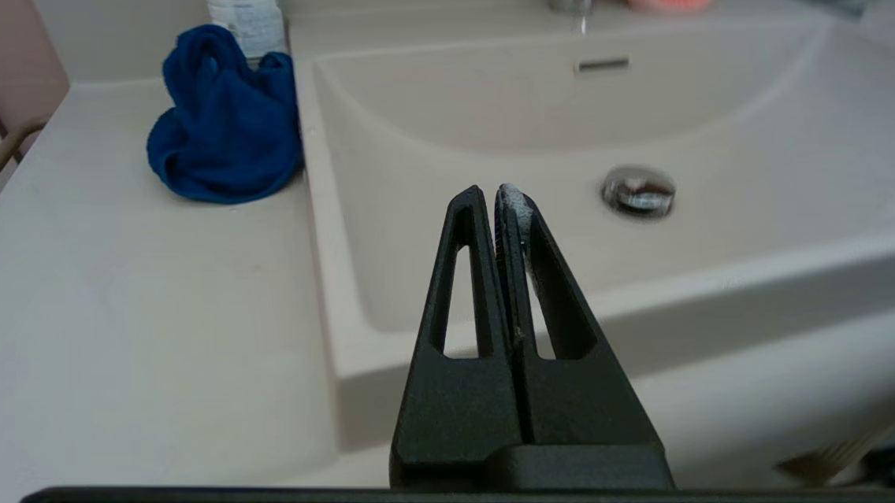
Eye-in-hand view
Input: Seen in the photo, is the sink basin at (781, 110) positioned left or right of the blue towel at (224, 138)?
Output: right
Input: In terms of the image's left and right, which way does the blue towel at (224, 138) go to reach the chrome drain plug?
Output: right
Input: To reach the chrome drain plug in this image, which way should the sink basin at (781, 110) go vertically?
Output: down
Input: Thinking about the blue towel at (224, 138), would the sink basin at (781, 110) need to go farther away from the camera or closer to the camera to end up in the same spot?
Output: closer
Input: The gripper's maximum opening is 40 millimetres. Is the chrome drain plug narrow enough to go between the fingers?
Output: No
